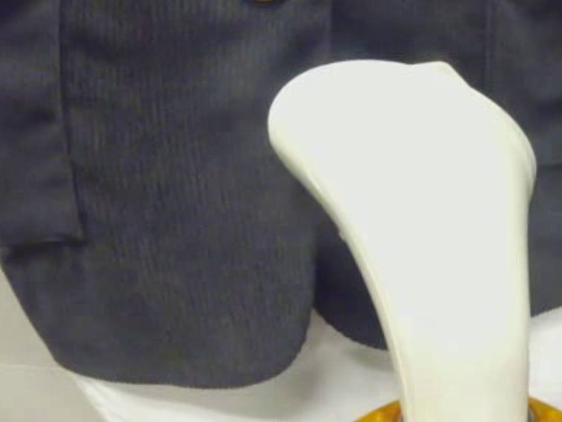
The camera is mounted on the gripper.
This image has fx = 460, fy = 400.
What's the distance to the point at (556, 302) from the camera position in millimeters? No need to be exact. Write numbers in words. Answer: Two hundred two millimetres
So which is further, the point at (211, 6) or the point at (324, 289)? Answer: The point at (324, 289)
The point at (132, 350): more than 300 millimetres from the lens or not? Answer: No
